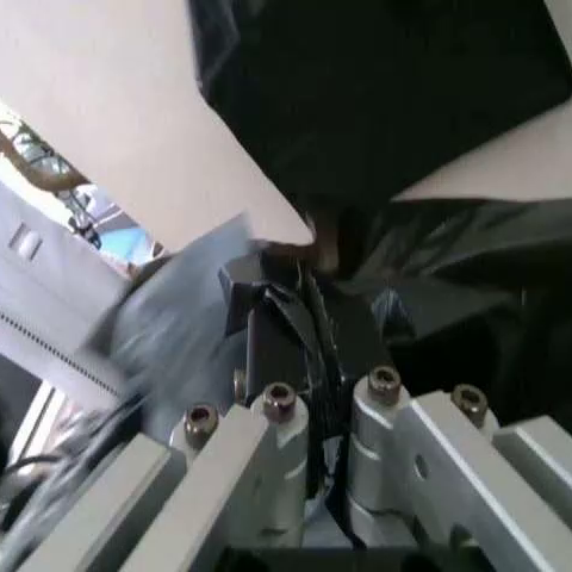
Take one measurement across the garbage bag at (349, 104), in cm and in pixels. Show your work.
Actual span ≈ 35.6 cm
Opposite edges: (210, 104), (555, 104)
Apparent span = 555 - 210 = 345 px
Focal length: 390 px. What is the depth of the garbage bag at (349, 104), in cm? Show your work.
Distance from the camera = focal length * actual span / apparent span = 390 * 35.6 / 345 = 40.2 cm
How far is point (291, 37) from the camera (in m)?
0.385
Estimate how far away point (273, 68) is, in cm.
41.7
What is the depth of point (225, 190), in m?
0.655
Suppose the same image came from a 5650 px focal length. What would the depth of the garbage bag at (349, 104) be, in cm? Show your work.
Distance from the camera = focal length * actual span / apparent span = 5650 * 35.6 / 345 = 583.0 cm
